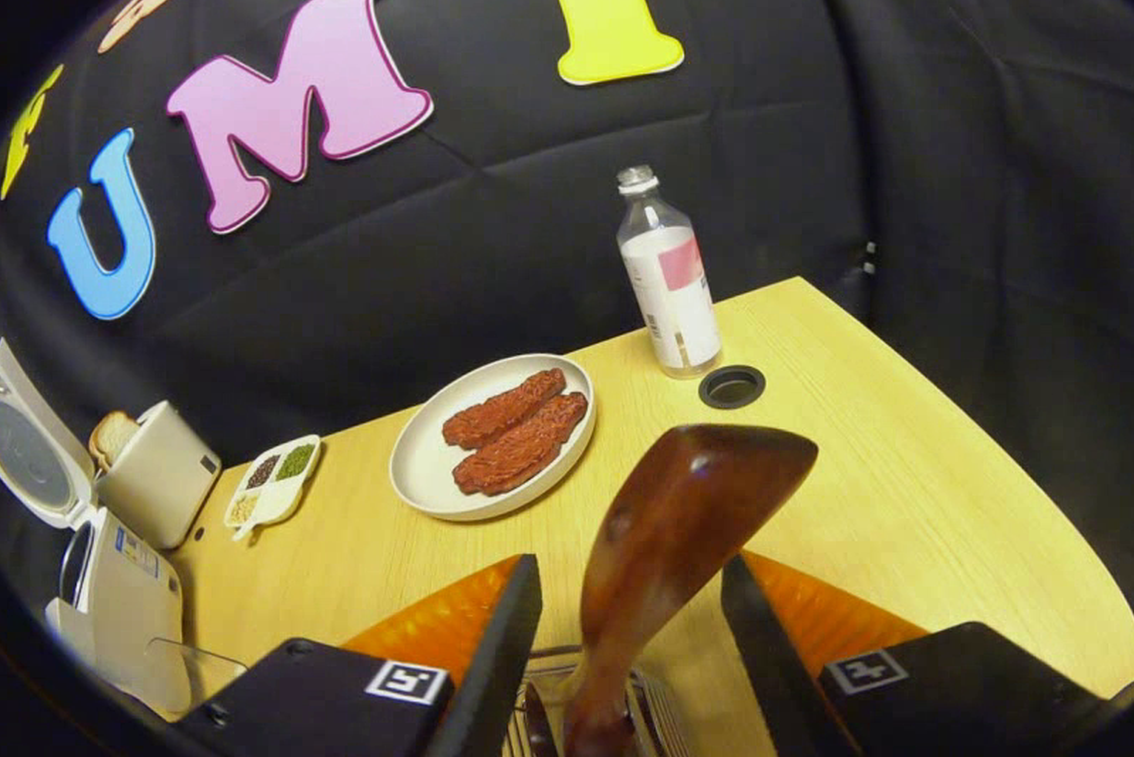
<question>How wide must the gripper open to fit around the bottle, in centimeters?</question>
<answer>Approximately 5.6 cm.</answer>
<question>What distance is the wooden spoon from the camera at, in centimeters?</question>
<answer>6.9 cm.</answer>
